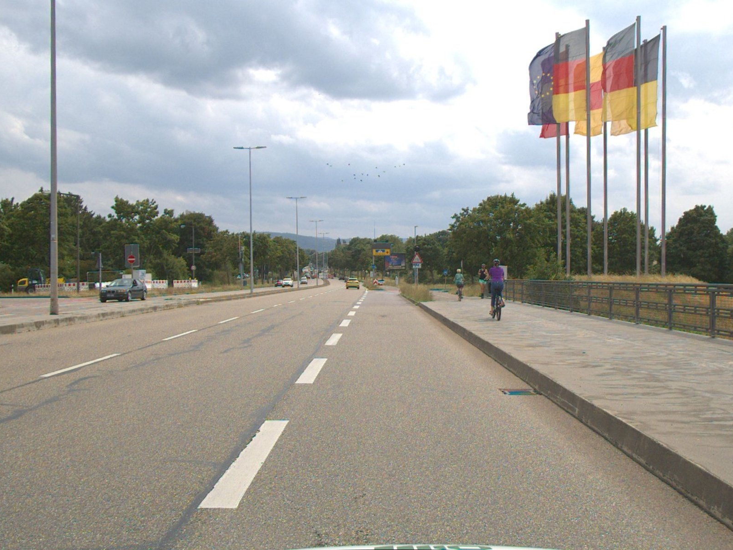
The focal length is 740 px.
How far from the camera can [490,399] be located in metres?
9.41

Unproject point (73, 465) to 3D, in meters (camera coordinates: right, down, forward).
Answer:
(-2.34, 1.45, 6.01)

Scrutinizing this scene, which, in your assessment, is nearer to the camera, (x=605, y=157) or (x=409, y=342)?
(x=409, y=342)

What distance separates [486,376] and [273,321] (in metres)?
12.7

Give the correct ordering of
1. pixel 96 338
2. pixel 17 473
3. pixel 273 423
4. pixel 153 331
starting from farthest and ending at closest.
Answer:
1. pixel 153 331
2. pixel 96 338
3. pixel 273 423
4. pixel 17 473

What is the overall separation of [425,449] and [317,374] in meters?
5.14

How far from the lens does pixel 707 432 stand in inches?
249

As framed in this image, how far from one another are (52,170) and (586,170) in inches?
1705

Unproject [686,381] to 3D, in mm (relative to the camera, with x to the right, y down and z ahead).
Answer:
(3990, 1261, 9095)

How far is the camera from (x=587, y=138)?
182ft

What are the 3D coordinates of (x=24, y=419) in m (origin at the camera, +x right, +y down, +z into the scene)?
(-3.58, 1.44, 7.91)

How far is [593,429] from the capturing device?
25.0ft

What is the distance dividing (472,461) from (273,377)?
5.37 metres

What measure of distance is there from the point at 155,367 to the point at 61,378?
1635 mm

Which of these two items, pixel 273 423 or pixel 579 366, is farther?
pixel 579 366

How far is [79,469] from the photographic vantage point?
592 centimetres

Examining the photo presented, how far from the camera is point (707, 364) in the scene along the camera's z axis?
10584 mm

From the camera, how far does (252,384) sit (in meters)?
10.4

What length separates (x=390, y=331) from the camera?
20.2 m

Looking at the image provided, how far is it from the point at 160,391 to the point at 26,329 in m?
9.67

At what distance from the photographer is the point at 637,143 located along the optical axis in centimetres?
5466

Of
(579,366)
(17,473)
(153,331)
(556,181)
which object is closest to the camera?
(17,473)

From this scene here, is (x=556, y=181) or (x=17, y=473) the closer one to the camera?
(x=17, y=473)
